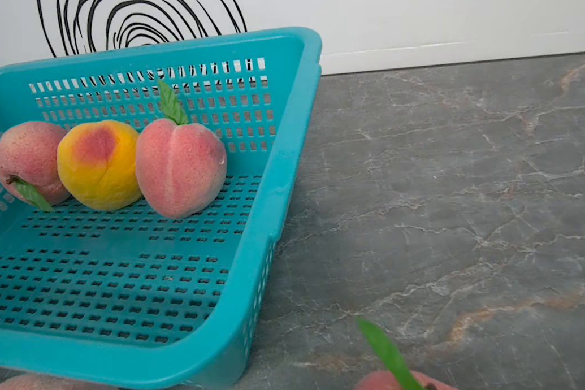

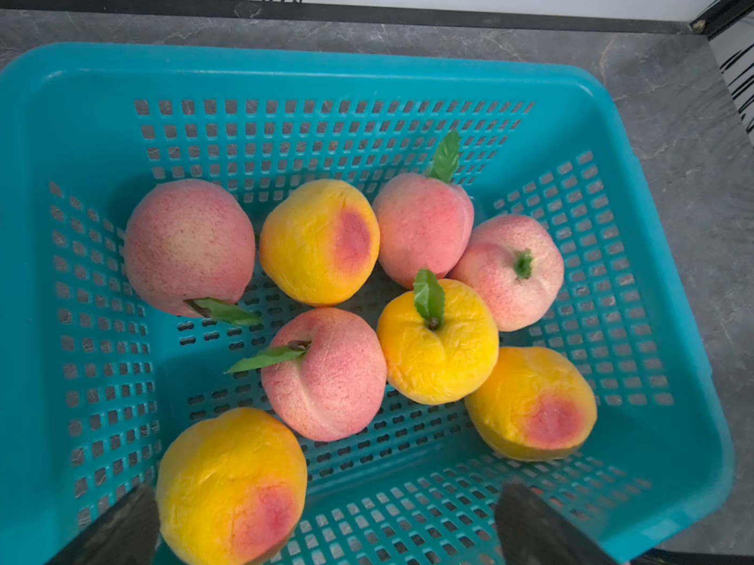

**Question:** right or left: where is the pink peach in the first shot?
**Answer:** left

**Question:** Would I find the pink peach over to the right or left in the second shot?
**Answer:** left

